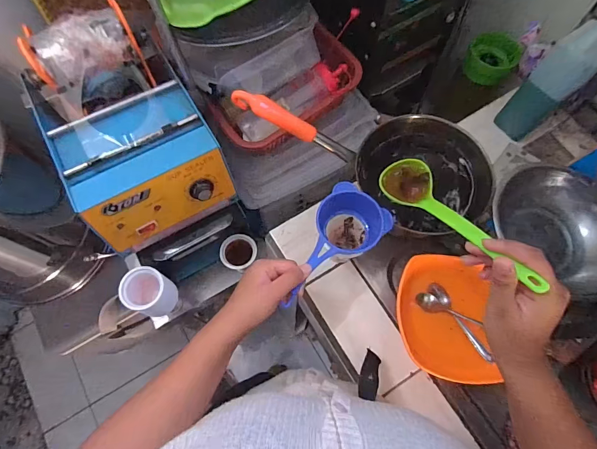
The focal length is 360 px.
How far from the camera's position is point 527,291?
12.26 inches

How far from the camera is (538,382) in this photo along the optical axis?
0.335 m

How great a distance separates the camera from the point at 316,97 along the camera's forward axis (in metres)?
0.618

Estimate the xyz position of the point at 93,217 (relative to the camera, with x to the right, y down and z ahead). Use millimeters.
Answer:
(-272, -9, 478)

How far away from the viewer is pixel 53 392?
132.7 centimetres

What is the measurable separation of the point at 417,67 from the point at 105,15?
58.1cm

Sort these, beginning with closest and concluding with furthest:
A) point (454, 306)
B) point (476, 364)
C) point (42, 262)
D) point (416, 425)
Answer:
1. point (416, 425)
2. point (476, 364)
3. point (454, 306)
4. point (42, 262)

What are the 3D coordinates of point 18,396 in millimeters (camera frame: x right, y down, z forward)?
(-1064, 650, 1365)

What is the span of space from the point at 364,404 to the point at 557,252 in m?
0.378

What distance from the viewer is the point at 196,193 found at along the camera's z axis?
530 millimetres

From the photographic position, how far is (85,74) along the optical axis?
53.3 cm

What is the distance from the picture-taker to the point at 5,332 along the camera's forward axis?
1.412m

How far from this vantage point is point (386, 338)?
1.768ft

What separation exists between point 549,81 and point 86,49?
69.4cm

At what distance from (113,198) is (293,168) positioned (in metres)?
0.315

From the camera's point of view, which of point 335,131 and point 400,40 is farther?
point 335,131

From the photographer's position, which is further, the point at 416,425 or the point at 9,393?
the point at 9,393

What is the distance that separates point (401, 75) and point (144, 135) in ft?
1.741

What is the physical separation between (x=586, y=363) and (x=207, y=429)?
62.5 centimetres

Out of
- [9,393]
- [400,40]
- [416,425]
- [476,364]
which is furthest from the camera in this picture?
[9,393]

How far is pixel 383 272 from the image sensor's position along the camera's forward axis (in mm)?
578

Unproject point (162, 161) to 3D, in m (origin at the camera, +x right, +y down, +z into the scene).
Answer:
(-0.189, -0.087, 0.498)

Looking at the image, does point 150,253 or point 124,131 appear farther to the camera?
point 150,253
